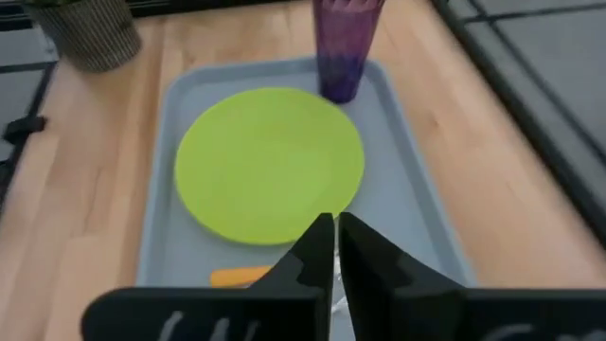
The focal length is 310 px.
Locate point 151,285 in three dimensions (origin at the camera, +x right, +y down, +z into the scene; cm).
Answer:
(-16.4, 12.2, 32.8)

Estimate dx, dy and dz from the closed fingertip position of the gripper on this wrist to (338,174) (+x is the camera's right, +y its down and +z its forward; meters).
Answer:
(0.034, -0.015, 0.291)

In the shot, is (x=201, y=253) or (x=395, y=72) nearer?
(x=201, y=253)

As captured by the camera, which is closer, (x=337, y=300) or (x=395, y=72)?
(x=337, y=300)

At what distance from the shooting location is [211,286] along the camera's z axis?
331 millimetres

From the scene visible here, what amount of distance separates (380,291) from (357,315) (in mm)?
21

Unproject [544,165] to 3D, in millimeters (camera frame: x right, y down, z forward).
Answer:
(328, -9, 414)

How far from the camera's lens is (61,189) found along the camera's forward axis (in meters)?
0.40

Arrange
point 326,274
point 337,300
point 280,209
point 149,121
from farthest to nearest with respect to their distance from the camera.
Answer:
point 149,121 → point 280,209 → point 337,300 → point 326,274

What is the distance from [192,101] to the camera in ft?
1.58

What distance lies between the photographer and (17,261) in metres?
0.35

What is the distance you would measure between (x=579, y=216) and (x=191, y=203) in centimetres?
47.4

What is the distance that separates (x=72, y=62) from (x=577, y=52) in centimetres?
259.5

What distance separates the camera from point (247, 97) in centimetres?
46.0

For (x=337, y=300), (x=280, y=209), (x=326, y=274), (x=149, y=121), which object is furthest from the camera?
(x=149, y=121)

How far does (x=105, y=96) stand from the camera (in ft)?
1.62

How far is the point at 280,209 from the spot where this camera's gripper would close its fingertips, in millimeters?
277

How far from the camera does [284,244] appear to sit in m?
0.36

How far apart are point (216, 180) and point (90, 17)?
1.054 ft

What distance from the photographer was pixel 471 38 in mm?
538

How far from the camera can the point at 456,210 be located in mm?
381

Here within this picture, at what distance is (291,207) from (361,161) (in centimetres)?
10.7

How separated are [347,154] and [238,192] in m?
0.15

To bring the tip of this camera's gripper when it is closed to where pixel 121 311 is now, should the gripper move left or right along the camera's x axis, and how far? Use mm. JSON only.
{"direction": "left", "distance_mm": 32}

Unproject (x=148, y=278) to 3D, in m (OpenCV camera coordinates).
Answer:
(-0.168, 0.114, 0.328)

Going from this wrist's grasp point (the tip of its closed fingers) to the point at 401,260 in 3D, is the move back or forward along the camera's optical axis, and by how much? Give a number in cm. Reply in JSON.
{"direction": "back", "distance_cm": 3.9}
